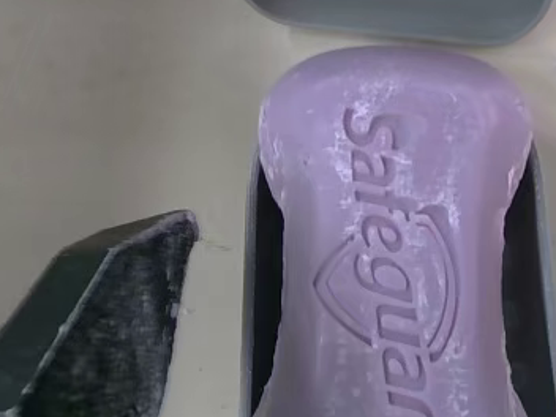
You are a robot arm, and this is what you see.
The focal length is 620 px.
sensor-to-point at x=458, y=324 distance: 8.5 cm.
farther-by the point at x=536, y=299 vs the point at x=41, y=311: 3.7 cm.
camera range to the point at x=112, y=387: 7.3 cm.
the point at x=315, y=348 depth estimate: 8.7 cm.
est. distance the point at x=351, y=229 to the point at x=526, y=133: 3.4 cm.
camera depth of the point at x=526, y=133: 9.7 cm.
